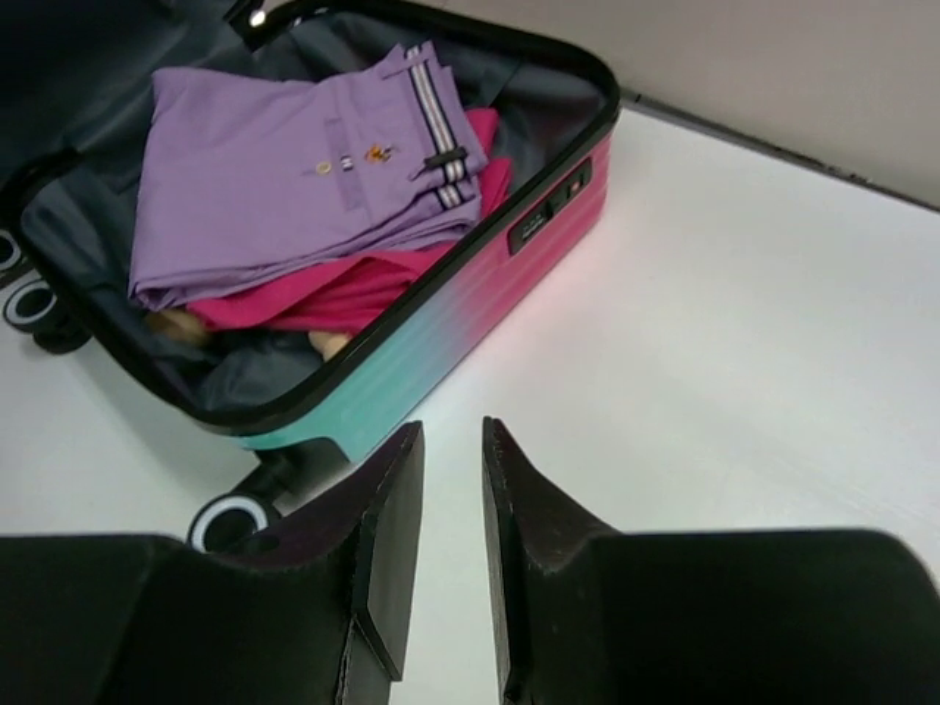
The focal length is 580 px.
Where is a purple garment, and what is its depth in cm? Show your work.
Position in the image: (243, 206)
Endpoints: (140, 191), (485, 159)
Span in pixels = √((485 − 140)² + (191 − 159)²) = 346 px
True span ≈ 28.2 cm
Depth = focal length × true span / span in pixels = 580 × 28.2 / 346 = 47.3 cm
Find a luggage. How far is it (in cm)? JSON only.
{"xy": [77, 116], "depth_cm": 56.8}
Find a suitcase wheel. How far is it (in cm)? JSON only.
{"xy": [237, 514], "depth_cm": 36.0}
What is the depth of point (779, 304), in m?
0.434
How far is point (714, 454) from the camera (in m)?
0.376
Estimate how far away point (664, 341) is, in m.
0.432
